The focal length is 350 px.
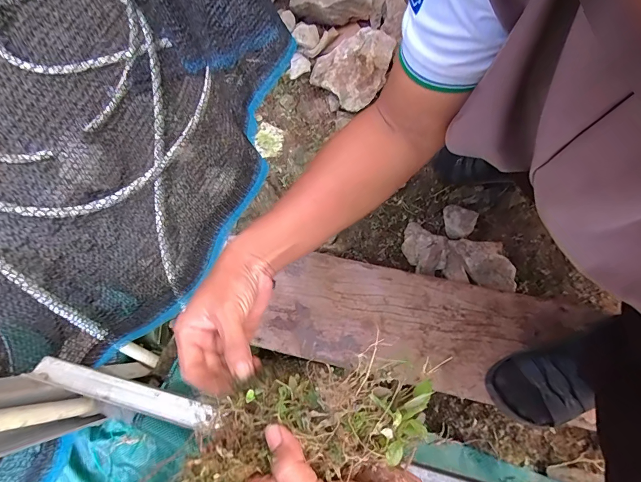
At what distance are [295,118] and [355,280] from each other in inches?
15.78

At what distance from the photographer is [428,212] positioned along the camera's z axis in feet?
2.29

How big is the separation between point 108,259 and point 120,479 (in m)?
0.41

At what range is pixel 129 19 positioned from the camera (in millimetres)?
411

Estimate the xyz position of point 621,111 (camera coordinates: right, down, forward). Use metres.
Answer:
(0.149, -0.064, 0.175)

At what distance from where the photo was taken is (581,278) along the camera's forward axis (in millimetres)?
598

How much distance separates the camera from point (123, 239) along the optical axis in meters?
0.44

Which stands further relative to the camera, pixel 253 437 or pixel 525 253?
pixel 525 253

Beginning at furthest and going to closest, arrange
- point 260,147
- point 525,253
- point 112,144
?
1. point 260,147
2. point 525,253
3. point 112,144

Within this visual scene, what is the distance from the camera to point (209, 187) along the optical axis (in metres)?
0.52

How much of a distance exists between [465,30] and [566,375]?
452 millimetres

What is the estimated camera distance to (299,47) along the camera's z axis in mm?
768

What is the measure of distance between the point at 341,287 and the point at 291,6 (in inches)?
23.87

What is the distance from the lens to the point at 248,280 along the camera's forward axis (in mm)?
303

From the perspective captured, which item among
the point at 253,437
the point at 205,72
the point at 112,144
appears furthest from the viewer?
the point at 205,72

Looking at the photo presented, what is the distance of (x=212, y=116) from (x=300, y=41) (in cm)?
34.8

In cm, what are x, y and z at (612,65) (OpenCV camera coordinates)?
(14.0, -8.4, 17.0)

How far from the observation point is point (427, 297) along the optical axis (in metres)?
0.56

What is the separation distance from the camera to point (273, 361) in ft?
1.92

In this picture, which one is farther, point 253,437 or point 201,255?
point 201,255

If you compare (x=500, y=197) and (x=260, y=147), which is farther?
(x=260, y=147)

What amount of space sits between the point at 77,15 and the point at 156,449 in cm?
59.4

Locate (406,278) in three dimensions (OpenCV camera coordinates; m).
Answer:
(0.140, 0.062, 0.573)
